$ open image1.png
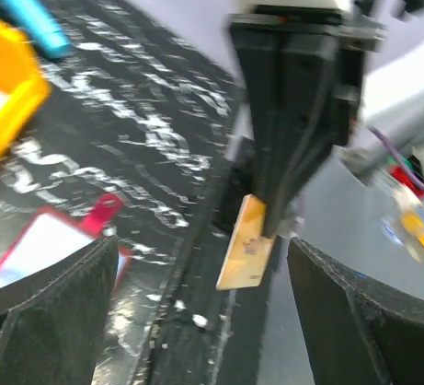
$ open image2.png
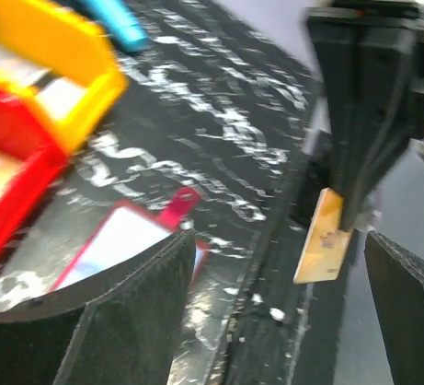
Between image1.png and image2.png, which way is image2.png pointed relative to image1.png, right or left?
left
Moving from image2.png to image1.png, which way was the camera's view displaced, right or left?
right
